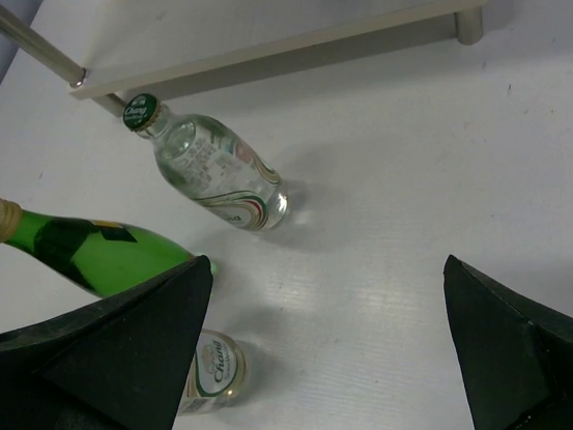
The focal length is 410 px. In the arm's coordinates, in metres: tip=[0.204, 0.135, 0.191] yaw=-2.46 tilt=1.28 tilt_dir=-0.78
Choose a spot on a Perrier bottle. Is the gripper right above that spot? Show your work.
Perrier bottle: at (107, 257)
Spot straight below the gripper: (424, 330)
Offset right in the image: about -0.208 m
Offset up in the image: about 0.047 m
Image right, in the arm's axes = (cos(yaw), sin(yaw)) = (cos(-2.46), sin(-2.46)) = (-0.777, -0.630)
Image up, in the arm's axes = (-sin(yaw), cos(yaw)) = (0.630, -0.777)
Move = offset right * image right + offset up * image up = -0.208 * (-0.777, -0.630) + 0.047 * (0.630, -0.777) = (0.191, 0.095) m
Goal = tip + move = (0.204, 0.135) + (0.191, 0.095) = (0.395, 0.230) m
Length of the move = sqrt(0.191^2 + 0.095^2) = 0.213 m
Lined up (within 0.02 m)? 0.213 >= 0.02, so no
